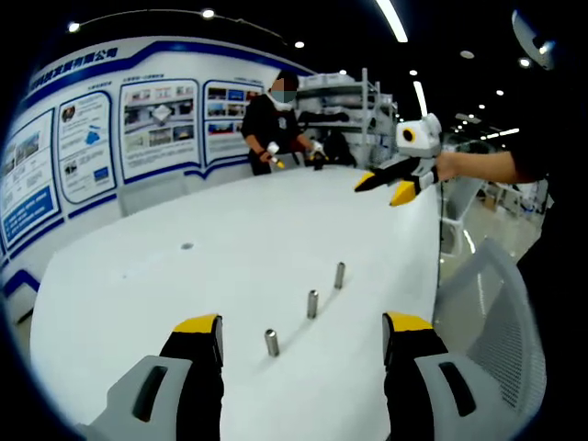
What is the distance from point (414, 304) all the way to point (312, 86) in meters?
2.78

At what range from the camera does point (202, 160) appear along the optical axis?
202.5 centimetres

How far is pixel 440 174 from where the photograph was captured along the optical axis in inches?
11.43

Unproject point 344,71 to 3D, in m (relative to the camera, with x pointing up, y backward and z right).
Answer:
(3.542, -3.357, 1.040)

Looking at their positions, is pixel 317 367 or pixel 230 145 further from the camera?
pixel 230 145

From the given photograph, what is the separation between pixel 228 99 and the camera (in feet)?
6.47

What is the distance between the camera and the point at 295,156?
162.8 centimetres

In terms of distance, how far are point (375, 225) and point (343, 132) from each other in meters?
2.21

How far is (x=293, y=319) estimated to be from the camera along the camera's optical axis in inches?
11.59

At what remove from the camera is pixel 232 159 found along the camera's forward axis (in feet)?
7.73

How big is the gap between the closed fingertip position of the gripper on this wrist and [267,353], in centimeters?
17.9

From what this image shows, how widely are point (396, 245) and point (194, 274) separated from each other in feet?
1.72

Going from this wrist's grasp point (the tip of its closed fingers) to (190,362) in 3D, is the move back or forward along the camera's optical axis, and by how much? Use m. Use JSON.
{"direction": "back", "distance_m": 0.058}

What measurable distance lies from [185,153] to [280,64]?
209.9 centimetres

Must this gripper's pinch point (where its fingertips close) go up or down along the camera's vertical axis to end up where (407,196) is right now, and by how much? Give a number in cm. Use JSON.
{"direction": "up", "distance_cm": 10.2}

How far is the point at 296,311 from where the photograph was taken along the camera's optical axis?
30.9 centimetres

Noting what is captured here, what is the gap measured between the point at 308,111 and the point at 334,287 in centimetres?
270.7

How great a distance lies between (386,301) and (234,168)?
251.3 cm

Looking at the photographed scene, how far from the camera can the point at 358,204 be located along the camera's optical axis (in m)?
0.80

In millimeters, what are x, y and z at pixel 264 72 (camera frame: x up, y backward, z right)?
(2249, -2178, -510)

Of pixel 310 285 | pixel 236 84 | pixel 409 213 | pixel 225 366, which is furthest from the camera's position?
pixel 236 84

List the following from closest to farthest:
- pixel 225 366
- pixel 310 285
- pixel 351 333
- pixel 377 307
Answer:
pixel 225 366 < pixel 351 333 < pixel 377 307 < pixel 310 285

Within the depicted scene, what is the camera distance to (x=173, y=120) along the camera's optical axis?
154.8 centimetres

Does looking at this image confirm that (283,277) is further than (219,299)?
Yes

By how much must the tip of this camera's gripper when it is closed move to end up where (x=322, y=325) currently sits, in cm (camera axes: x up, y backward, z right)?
(-10.3, -16.6, 3.5)

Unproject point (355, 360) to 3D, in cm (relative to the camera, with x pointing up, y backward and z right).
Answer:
(-19.2, -21.8, 7.9)
